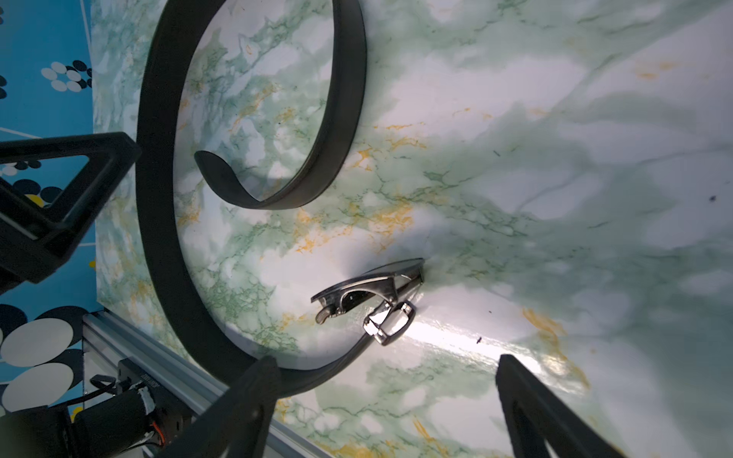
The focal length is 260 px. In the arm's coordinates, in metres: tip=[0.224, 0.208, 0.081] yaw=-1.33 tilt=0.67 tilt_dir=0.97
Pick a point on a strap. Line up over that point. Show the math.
Strap: at (186, 16)
Where the gripper would land: (434, 314)
Offset right in the picture ≈ -0.248 m
Offset up in the picture ≈ 0.248 m
Picture right, in the arm's axes = (cos(yaw), sin(yaw)) = (cos(-1.33), sin(-1.33)) = (0.238, -0.971)
Picture up, in the arm's axes = (-sin(yaw), cos(yaw)) = (0.971, 0.238)
Move = offset right × picture right + offset up × picture up = -0.248 × (0.238, -0.971) + 0.248 × (0.971, 0.238) = (0.182, 0.300) m
New position = tip + move = (0.224, 0.208) + (0.182, 0.300) = (0.406, 0.508) m
Length of the move = √(0.182² + 0.300²) = 0.351 m
Lined up before moving (within 0.02 m)? 0.351 ≥ 0.02, so no
